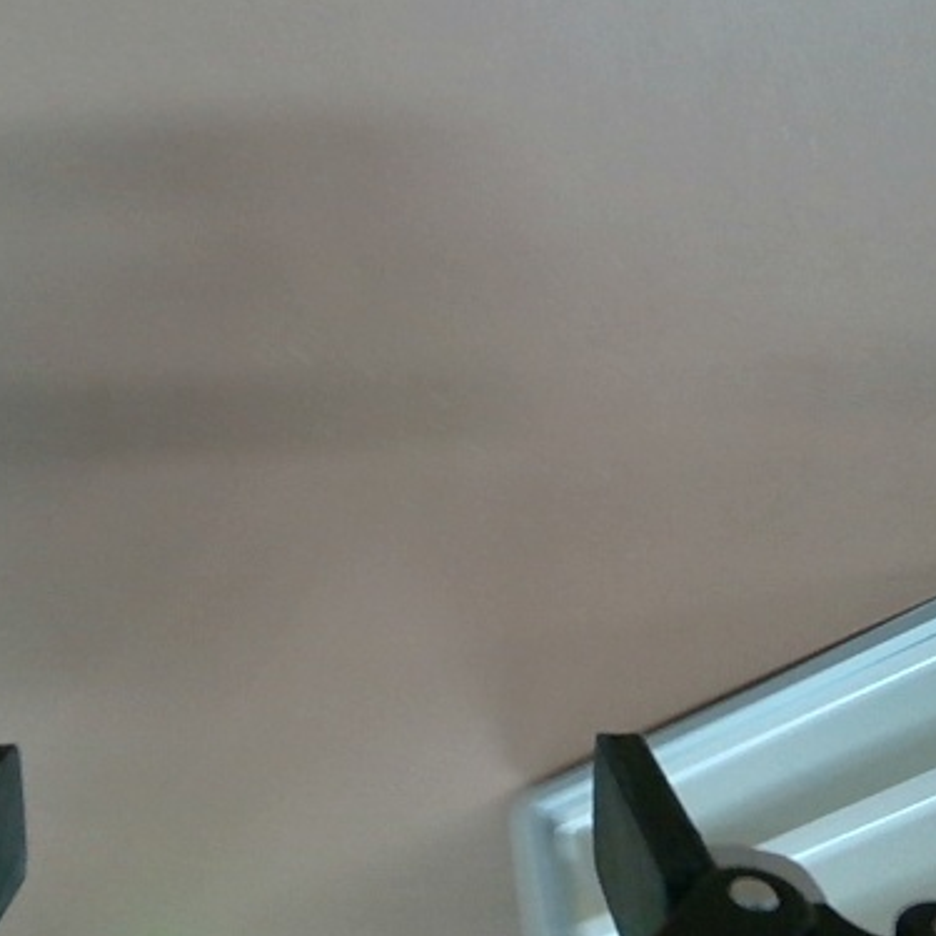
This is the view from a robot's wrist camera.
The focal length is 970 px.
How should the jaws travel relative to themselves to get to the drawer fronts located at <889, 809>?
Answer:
0.213 m right / 0.119 m down / 0.204 m forward
